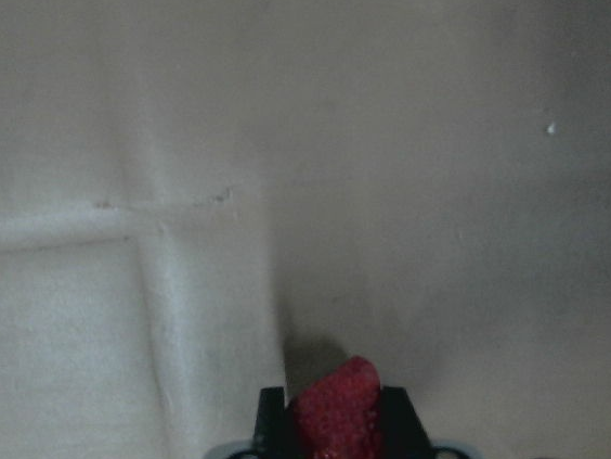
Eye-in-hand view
point (102, 96) observed depth = 5.8 inches
point (288, 199) depth value = 6.1 inches
point (86, 124) depth = 5.9 inches
point (22, 43) z-depth = 5.7 inches
